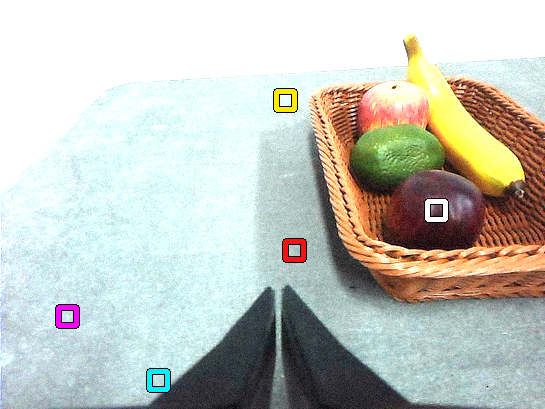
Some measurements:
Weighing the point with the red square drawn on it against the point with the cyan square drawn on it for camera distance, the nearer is the point with the cyan square drawn on it.
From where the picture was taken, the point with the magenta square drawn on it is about 26.4 cm away.
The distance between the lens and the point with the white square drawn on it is 24.7 cm.
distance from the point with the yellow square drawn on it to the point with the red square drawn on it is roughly 34.0 cm
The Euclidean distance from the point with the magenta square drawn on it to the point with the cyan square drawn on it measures 8.9 cm.
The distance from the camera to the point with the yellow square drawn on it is 58.5 cm.
